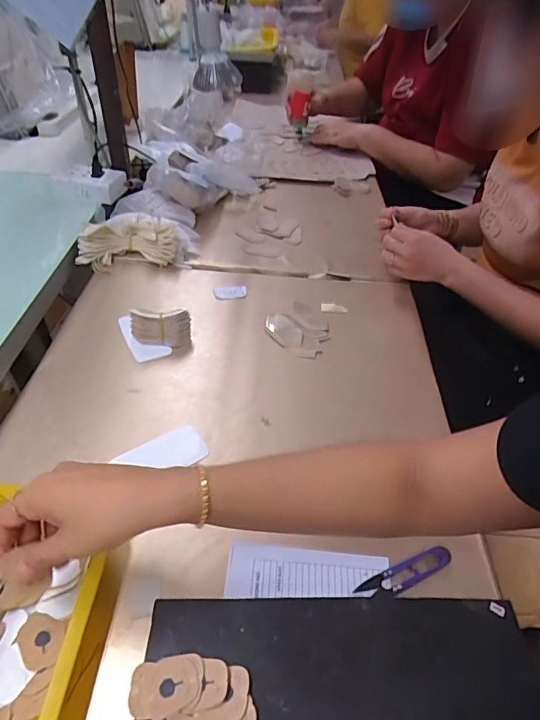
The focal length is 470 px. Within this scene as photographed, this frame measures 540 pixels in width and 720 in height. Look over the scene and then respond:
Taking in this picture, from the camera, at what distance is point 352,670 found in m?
0.357

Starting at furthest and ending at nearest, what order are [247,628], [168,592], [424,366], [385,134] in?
[385,134] → [424,366] → [168,592] → [247,628]

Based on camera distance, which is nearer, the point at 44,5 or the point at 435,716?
the point at 435,716

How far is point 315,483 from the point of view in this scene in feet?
1.138

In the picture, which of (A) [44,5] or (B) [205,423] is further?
(A) [44,5]

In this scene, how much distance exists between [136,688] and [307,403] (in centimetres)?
34.0

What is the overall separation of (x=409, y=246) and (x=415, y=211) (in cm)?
10.9

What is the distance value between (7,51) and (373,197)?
0.840m

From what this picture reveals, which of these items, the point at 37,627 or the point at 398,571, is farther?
the point at 398,571

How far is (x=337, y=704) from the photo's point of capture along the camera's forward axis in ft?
1.123

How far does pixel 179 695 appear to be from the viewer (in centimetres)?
33.7

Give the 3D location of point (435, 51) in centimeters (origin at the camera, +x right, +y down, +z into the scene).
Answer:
(39.2, -73.2, 110.9)

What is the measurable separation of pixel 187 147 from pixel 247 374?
0.590 meters

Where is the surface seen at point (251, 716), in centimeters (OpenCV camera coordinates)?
(-1.3, 25.2, 33.1)

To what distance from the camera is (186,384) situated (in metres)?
0.600

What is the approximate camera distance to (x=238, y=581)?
426 millimetres

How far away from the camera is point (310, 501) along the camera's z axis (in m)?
0.347

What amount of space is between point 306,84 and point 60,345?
93.5cm

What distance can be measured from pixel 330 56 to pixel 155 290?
1751 mm

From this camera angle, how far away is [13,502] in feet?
1.044

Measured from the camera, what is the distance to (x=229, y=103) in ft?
4.627

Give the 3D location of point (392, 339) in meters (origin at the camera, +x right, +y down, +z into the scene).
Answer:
(0.178, -0.029, 0.677)

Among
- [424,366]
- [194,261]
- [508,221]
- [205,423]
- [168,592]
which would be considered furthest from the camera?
[194,261]
